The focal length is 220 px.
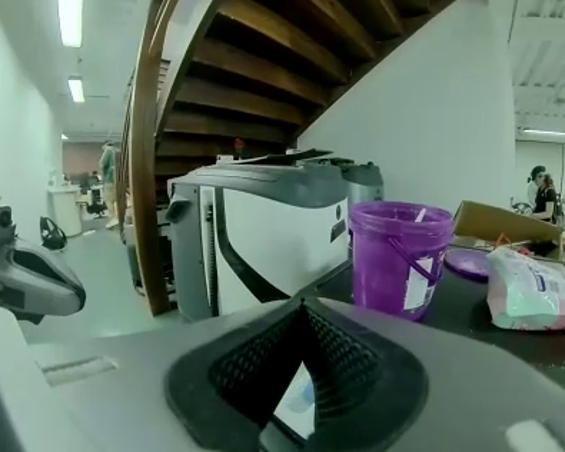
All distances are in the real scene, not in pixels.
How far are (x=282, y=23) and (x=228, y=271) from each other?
127.0 centimetres

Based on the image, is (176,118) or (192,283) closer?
(192,283)

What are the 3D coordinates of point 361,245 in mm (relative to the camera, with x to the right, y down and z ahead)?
(121, 32, 322)

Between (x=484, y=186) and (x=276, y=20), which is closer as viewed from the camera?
(x=276, y=20)

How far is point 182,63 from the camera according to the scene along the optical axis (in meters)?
0.85

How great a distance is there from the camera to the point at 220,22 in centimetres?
75.3

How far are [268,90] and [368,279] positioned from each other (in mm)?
1508

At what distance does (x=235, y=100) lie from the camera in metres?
1.33

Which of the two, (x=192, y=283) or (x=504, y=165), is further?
(x=504, y=165)

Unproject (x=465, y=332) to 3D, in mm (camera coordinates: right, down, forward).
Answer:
(264, 171, 246)

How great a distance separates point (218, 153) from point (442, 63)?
1.92 meters

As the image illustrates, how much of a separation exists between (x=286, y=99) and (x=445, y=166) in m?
1.31

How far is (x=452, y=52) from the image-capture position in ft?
3.00

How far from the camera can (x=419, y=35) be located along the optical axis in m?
1.00

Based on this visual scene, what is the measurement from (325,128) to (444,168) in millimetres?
1019

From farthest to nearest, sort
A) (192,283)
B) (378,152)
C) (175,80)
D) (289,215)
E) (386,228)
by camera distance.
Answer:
(378,152) > (175,80) > (192,283) > (289,215) > (386,228)

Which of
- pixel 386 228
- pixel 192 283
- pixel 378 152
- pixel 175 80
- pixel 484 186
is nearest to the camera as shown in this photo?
pixel 386 228

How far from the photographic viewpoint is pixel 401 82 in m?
1.21

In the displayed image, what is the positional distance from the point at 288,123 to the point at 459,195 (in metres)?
1.53

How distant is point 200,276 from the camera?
77.3 cm

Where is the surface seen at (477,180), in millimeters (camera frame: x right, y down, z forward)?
(1299, -266, 1091)

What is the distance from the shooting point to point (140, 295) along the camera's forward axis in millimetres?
1776

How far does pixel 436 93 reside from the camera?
1.09 m
